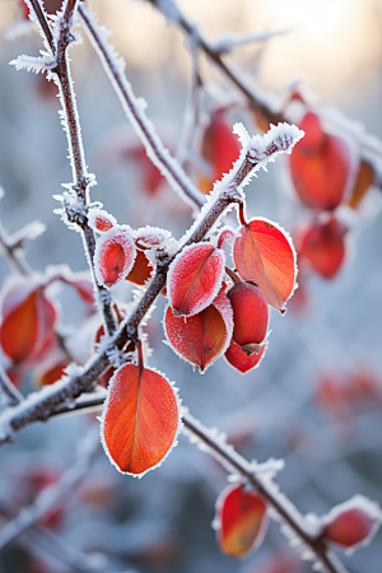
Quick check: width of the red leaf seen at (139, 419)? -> 18 mm.
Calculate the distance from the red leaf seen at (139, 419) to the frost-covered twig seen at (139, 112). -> 80 mm.
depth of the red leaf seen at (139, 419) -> 142 mm.
